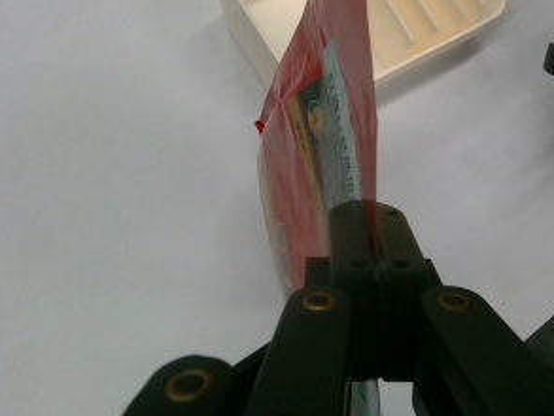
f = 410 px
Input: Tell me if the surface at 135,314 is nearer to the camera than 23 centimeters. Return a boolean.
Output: false
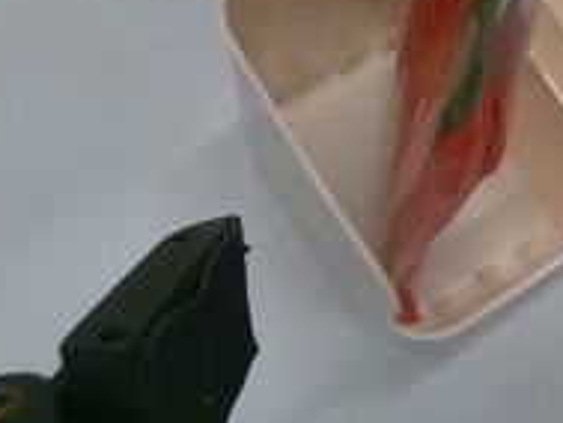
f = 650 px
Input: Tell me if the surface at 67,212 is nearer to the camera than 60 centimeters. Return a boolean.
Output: true
